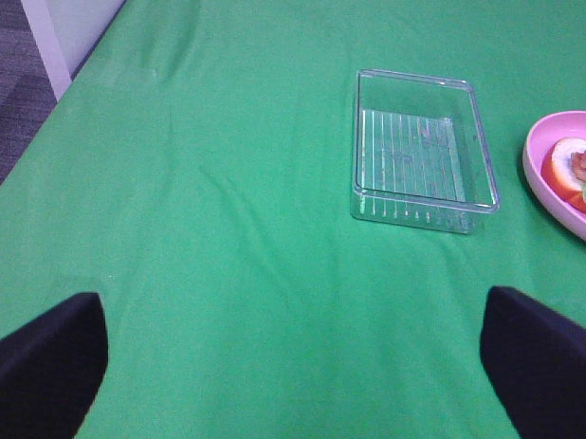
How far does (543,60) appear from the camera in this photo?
0.666 metres

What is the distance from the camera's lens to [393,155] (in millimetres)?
520

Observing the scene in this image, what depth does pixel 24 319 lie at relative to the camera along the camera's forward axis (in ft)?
1.208

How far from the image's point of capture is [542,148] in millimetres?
531

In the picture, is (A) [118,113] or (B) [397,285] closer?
(B) [397,285]

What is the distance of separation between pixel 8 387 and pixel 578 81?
2.454 feet

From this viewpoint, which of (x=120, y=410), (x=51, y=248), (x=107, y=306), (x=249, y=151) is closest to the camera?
(x=120, y=410)

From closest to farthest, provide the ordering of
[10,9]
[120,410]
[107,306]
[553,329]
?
1. [553,329]
2. [120,410]
3. [107,306]
4. [10,9]

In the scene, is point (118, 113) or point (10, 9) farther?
point (10, 9)

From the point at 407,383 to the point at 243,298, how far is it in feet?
0.479

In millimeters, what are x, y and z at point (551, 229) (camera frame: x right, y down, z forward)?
(261, 10, 477)

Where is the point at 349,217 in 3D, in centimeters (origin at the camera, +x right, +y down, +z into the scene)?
(5.6, -0.2, 46.0)

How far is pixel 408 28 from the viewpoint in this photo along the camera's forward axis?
68.2 centimetres

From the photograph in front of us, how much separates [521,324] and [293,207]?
0.362 m

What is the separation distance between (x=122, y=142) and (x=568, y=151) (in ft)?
1.581

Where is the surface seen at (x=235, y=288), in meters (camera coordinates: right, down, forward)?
(-0.049, 0.059, 0.401)

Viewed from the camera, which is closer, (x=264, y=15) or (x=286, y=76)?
(x=286, y=76)

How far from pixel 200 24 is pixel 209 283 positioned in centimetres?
40.1

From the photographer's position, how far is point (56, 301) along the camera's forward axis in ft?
1.245

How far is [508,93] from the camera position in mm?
610

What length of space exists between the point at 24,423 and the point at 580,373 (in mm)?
101

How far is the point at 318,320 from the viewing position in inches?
15.44

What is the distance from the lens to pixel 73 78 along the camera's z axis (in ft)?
1.815
